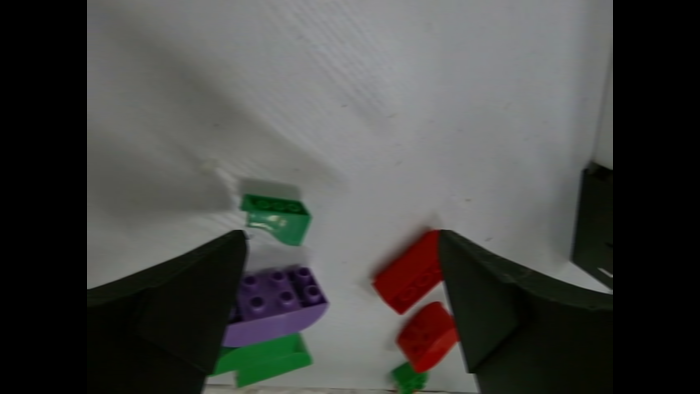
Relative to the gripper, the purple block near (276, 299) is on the left.
